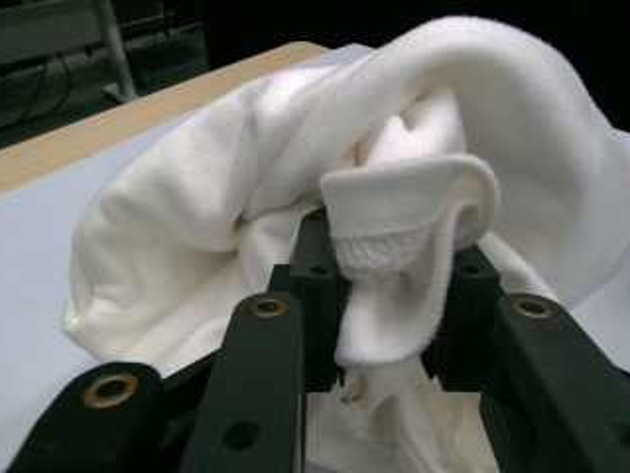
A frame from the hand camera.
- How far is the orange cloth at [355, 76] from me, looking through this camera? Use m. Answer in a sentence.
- The camera can't see the orange cloth from here.
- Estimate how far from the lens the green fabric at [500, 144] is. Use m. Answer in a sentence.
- I can't tell, because I don't see any green fabric.
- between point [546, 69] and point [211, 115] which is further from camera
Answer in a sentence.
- Point [211, 115] is farther.
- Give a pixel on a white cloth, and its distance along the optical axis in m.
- [400, 225], 0.083 meters
